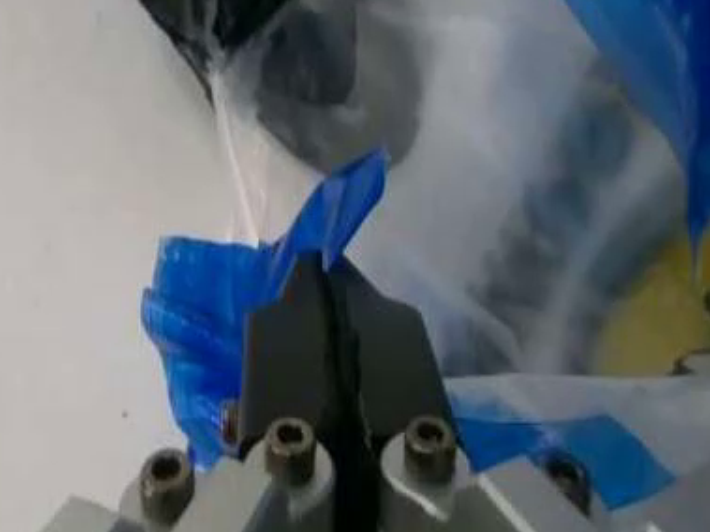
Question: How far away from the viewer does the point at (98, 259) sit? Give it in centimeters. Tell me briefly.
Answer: The point at (98, 259) is at a depth of 23.6 cm.

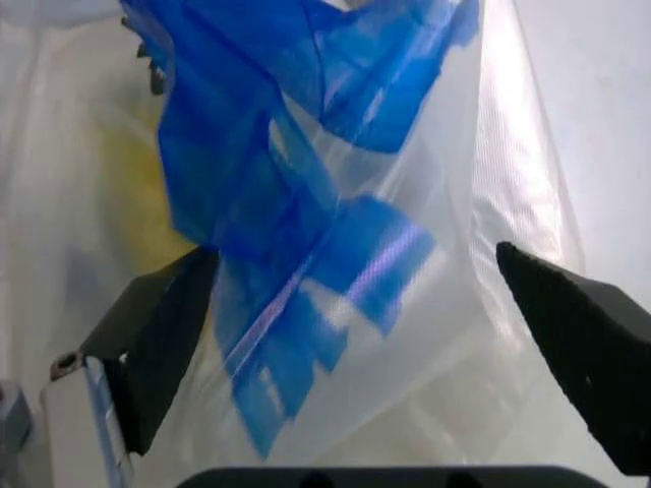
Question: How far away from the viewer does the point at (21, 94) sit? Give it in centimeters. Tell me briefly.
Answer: The point at (21, 94) is at a depth of 18.7 cm.

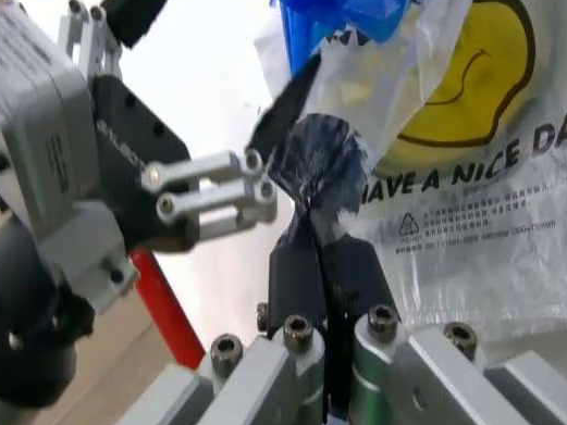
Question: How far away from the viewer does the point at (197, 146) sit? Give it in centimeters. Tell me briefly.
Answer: The point at (197, 146) is at a depth of 59.0 cm.

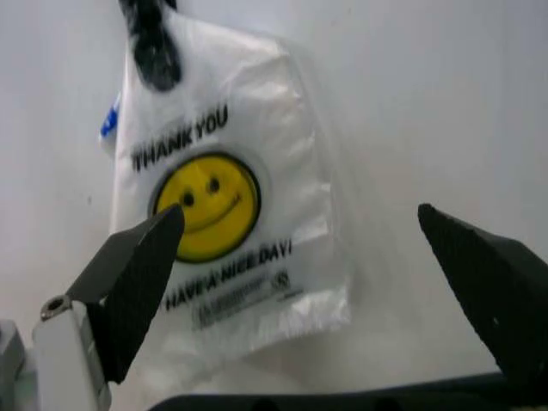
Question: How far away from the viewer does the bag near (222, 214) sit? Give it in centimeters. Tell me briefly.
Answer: The bag near (222, 214) is at a depth of 38.0 cm.

